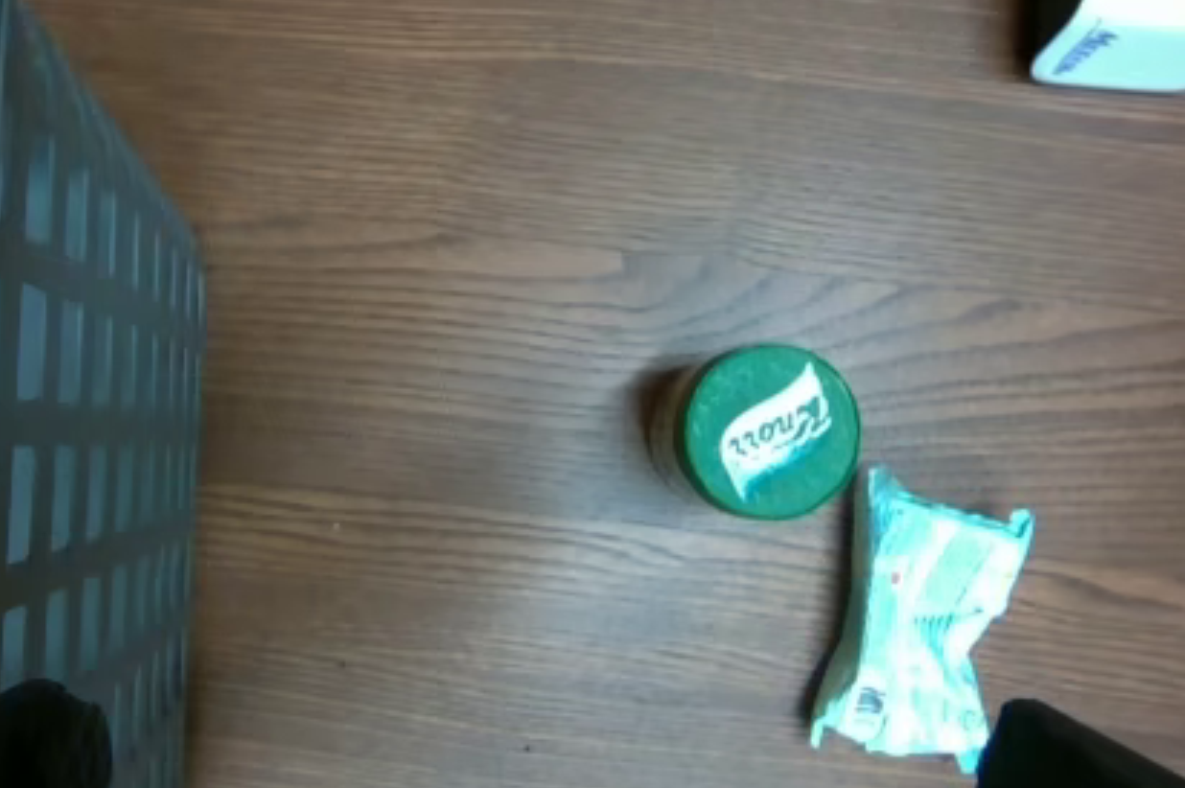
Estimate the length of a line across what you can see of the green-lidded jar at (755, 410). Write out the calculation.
Physical size ≈ 6.1 cm
Edge pixels: (755, 346), (755, 516)
Size in pixels = 516 - 346 = 170 px
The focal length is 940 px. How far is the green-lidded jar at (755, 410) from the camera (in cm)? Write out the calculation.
Depth = focal length · physical size / size in pixels = 940 · 6.1 / 170 = 33.7 cm
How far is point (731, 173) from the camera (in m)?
0.43
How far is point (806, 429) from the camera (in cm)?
33.5
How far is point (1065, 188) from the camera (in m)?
0.43
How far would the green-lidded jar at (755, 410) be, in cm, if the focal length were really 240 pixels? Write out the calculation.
Depth = focal length · physical size / size in pixels = 240 · 6.1 / 170 = 8.6 cm
